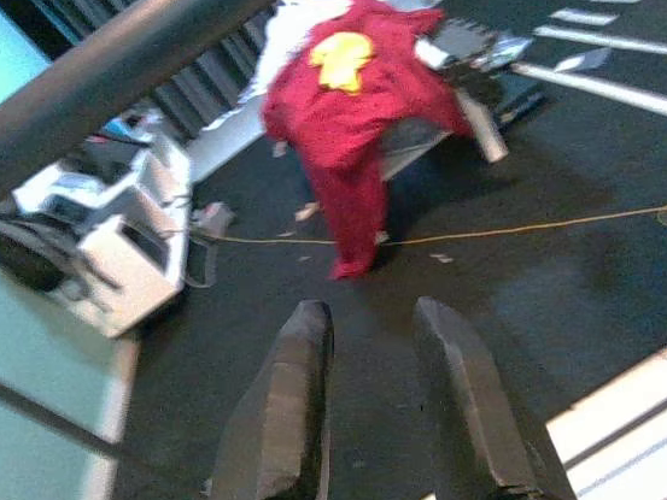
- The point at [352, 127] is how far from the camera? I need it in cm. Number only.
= 117.9
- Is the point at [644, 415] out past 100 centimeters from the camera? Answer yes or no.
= no
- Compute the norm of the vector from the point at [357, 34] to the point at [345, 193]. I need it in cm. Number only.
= 44.9
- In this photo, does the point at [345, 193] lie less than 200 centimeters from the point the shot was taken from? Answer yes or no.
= yes
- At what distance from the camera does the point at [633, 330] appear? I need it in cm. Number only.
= 88.8
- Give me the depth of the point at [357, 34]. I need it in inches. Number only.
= 52.3
